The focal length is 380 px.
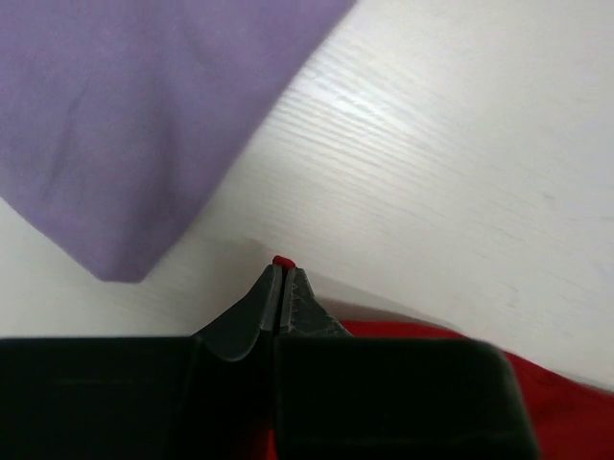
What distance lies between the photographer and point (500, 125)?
179mm

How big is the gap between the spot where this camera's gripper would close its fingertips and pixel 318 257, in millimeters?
40

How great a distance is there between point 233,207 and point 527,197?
147mm

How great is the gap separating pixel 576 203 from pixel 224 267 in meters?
0.183

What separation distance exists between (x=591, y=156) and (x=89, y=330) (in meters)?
0.265

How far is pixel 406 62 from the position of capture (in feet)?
0.550

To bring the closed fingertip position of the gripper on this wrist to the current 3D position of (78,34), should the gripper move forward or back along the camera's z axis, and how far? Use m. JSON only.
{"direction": "back", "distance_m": 0.027}

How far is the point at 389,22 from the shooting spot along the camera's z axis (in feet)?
0.533

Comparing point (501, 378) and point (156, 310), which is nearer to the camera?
point (501, 378)

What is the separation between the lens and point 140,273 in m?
0.166

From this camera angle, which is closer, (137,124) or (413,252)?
(137,124)

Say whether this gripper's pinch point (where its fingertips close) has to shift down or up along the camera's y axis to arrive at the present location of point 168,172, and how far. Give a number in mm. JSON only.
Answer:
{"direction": "up", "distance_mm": 40}

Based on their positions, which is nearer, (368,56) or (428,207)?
(368,56)

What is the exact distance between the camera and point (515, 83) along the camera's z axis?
0.573 feet

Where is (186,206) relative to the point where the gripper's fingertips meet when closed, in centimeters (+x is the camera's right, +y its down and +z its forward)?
(-4.2, -2.8, 0.8)

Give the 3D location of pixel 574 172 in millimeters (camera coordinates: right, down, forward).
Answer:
(139, -31, 189)

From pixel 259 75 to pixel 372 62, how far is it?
0.057 metres

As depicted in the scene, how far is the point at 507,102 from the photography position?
176 mm

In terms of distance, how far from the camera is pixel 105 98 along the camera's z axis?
13.3cm

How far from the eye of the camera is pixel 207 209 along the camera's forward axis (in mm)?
175

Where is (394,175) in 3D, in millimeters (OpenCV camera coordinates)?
(45, -28, 180)

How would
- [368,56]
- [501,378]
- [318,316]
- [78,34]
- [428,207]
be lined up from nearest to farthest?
[501,378], [318,316], [78,34], [368,56], [428,207]

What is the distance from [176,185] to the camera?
0.488 feet

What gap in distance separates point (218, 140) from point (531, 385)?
0.215m

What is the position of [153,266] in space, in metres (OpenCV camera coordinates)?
(-0.069, 0.016, 0.179)

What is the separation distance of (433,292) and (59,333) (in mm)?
190

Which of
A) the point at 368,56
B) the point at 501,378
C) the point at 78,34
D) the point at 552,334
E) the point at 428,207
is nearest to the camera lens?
the point at 501,378
